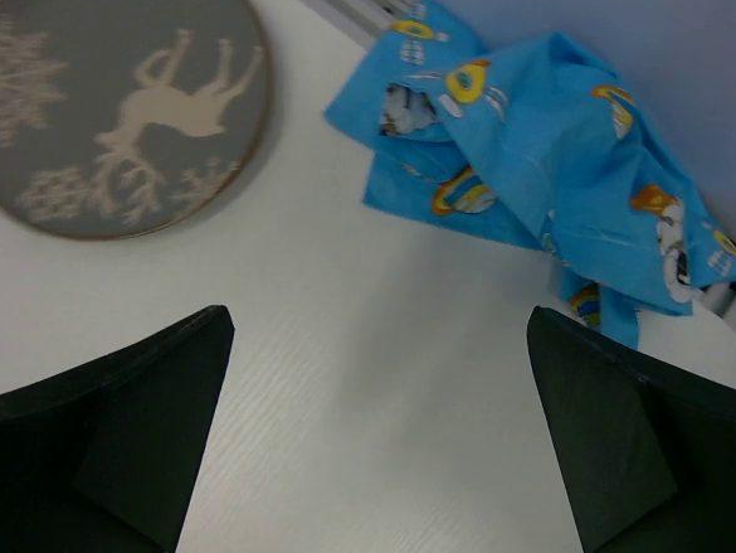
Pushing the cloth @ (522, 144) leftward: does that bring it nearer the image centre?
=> yes
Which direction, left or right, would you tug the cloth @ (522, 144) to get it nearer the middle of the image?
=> left
